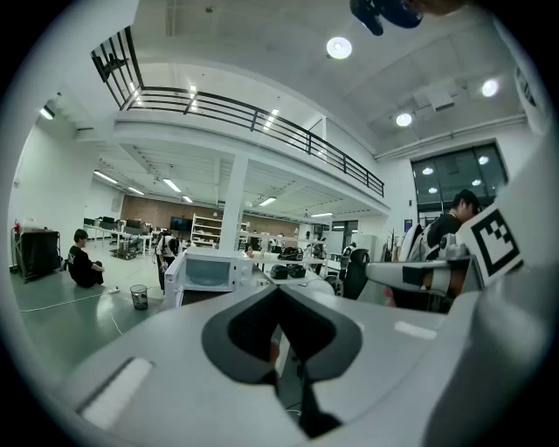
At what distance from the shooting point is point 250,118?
2164mm

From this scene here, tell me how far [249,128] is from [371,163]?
4.663m

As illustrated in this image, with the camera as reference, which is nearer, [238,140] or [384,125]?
[238,140]

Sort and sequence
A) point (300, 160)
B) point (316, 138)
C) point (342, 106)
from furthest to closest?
point (342, 106) > point (316, 138) > point (300, 160)

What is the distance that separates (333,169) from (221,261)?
270.6 centimetres

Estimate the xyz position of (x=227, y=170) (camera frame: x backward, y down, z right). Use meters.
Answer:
(-2.916, -1.269, -1.212)

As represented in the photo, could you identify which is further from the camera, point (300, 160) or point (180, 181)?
point (180, 181)

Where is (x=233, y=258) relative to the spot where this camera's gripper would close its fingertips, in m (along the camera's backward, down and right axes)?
(-0.673, 0.166, -0.285)

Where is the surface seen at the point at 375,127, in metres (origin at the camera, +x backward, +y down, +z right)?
(-3.569, -3.576, 3.571)

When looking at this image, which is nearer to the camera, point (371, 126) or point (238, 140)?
point (238, 140)

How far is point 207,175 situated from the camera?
3.200m

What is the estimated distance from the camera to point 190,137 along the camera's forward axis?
151.9 centimetres

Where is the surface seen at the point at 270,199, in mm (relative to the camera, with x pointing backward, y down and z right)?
(-3818, -710, -234)

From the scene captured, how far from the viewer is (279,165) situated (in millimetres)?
2107

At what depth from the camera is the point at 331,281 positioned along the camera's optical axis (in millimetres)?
1221

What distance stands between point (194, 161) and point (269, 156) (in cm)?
180.8

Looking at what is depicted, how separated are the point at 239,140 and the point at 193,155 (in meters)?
1.207

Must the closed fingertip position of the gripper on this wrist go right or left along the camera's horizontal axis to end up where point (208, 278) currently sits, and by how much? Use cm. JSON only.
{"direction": "left", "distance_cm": 46.7}

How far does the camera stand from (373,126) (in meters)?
3.564

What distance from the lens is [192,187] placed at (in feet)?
14.154

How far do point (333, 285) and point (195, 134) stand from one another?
2.650 meters

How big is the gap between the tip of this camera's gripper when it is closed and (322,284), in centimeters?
106.5

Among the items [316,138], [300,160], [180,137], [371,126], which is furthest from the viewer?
[371,126]

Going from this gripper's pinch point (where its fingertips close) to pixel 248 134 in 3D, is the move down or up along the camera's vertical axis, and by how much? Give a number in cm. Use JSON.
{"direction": "up", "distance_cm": 142.3}

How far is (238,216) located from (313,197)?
3.009m

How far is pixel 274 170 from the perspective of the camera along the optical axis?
2.235 metres

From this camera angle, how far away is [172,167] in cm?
271.5
